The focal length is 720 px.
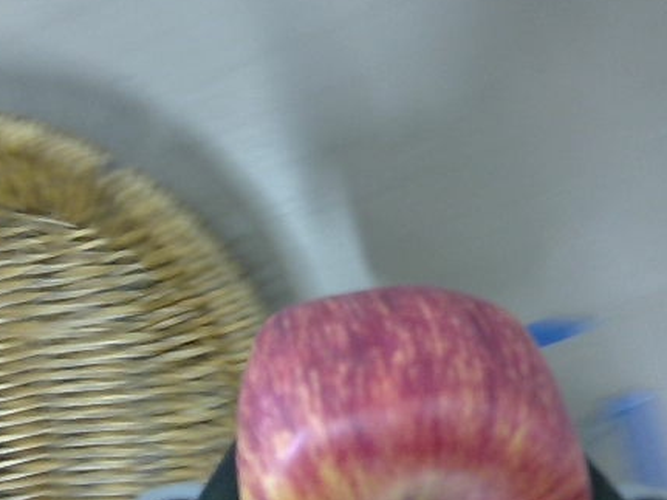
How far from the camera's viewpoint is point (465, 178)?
256mm

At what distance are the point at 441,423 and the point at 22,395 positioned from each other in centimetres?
21.8

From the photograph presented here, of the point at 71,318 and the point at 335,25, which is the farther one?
the point at 71,318

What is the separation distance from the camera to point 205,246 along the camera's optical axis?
0.813 ft

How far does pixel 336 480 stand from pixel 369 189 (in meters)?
0.163

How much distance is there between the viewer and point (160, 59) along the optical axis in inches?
10.01

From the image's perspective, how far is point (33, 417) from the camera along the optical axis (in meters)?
0.279

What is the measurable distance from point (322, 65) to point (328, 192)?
0.148 ft

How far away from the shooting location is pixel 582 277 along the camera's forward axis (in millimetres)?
262

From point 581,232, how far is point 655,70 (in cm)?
6.1

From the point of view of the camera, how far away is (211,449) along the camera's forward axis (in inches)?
10.94

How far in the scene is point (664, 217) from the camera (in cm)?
25.5

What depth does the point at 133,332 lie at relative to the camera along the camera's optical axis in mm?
268

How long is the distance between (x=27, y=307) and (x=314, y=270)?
0.107 meters

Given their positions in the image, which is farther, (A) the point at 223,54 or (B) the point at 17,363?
(B) the point at 17,363

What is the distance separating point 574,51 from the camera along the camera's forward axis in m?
0.243

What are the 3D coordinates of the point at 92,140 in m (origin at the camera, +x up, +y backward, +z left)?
(0.040, -0.264, 0.089)

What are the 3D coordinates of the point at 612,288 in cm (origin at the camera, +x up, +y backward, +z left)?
(-1.4, -26.2, -10.1)

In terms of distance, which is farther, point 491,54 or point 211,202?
point 211,202

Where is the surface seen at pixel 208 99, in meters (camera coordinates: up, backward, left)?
(0.054, -0.257, 0.045)

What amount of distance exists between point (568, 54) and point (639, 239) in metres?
0.070
